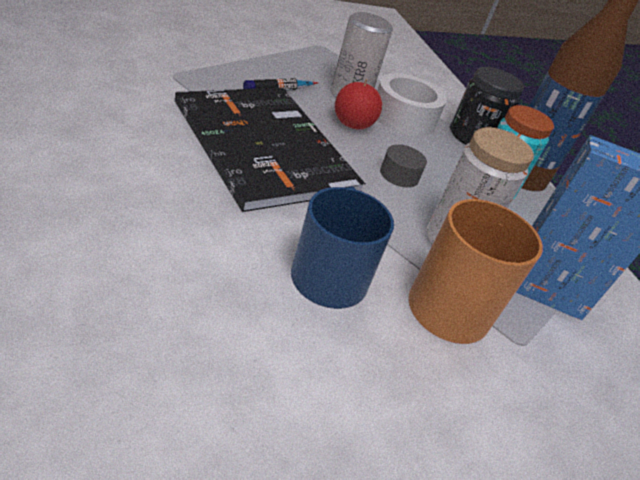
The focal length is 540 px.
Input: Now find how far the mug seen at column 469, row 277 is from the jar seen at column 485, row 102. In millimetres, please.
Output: 395 mm
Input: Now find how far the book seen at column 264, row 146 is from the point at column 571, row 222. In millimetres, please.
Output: 359 mm
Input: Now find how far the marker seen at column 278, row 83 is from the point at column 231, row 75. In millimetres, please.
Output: 77 mm
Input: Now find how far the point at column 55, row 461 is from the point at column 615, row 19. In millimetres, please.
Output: 712 mm
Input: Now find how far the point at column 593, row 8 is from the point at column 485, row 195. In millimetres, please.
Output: 4136 mm
